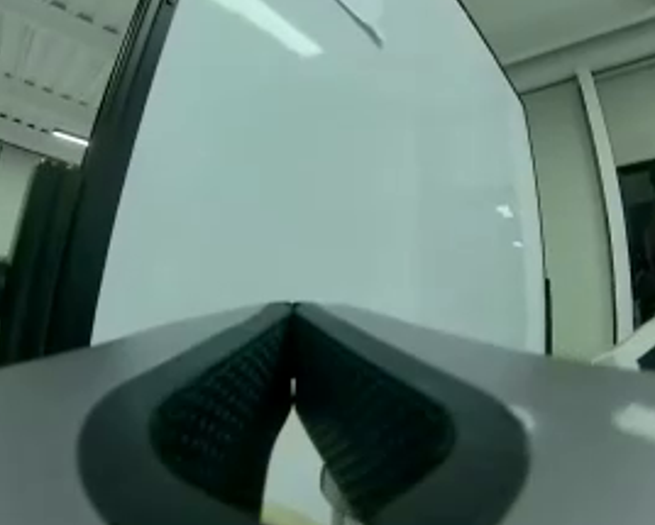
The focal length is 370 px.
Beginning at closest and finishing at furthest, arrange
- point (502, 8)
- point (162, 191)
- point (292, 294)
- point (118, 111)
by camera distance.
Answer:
point (118, 111) → point (162, 191) → point (292, 294) → point (502, 8)

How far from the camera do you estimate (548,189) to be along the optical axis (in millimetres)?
2247

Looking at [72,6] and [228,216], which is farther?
[72,6]

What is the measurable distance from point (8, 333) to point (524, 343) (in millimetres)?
876

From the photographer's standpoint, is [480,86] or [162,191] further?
[480,86]

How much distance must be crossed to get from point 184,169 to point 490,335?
1.819 feet

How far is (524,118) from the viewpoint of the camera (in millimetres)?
1062

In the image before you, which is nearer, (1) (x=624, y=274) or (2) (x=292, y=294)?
(2) (x=292, y=294)

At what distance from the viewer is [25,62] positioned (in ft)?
8.43

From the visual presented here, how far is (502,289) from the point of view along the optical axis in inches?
25.93

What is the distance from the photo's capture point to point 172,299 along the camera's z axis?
181 mm

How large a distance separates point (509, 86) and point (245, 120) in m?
1.01

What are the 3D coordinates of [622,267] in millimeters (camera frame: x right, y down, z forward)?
(1661, 140, 1894)

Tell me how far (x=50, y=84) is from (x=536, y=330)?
457.9 cm

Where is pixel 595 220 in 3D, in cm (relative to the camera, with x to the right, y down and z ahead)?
(164.6, -15.0, 206.5)

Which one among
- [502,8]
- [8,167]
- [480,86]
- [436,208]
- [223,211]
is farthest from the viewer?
[8,167]

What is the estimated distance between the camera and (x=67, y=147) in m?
4.64

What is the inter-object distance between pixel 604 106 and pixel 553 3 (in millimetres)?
783

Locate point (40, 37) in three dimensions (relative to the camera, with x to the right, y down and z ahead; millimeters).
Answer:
(-2493, -1732, 2198)

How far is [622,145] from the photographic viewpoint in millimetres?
1993

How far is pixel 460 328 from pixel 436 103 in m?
0.30

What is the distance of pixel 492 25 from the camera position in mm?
2005

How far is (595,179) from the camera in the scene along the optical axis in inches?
81.03
